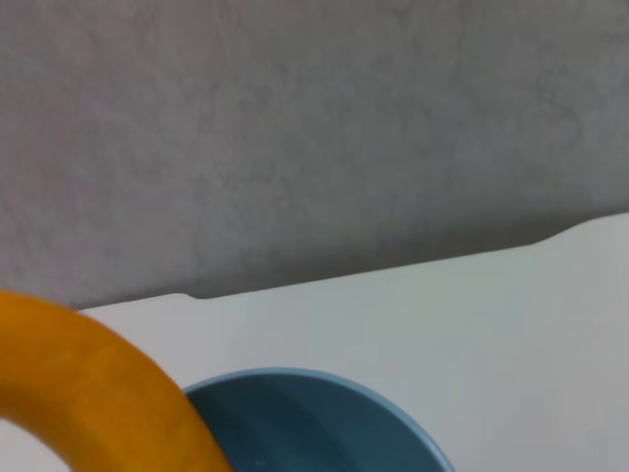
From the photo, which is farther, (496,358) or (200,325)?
(200,325)

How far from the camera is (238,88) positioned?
0.51 meters

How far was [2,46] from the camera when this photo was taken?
1.829 feet

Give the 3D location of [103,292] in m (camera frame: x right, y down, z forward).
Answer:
(-0.243, 0.062, 0.671)

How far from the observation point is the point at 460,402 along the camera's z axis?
0.35m

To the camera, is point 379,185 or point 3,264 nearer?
point 379,185

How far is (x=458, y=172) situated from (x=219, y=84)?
0.21 meters

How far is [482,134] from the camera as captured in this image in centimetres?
46.4

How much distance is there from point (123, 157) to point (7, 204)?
0.17 meters

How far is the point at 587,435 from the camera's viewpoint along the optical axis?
0.31 meters

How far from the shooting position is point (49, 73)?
1.822ft

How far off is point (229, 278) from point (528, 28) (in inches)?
14.15

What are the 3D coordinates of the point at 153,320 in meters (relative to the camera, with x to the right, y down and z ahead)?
(-0.165, 0.082, 0.591)

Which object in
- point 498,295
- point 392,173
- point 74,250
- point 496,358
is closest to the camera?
point 496,358

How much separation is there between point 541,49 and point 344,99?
0.492ft

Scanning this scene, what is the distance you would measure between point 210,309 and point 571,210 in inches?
13.00

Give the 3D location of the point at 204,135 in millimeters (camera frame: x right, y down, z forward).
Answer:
(-105, -92, 538)

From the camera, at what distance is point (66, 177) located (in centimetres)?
60.8

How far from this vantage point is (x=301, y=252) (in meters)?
0.57

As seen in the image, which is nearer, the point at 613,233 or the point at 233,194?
the point at 613,233

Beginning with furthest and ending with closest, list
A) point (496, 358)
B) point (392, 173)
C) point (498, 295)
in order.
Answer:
point (392, 173) > point (498, 295) > point (496, 358)

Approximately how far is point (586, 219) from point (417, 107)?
0.529 ft

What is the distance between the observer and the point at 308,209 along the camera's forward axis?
0.54 m
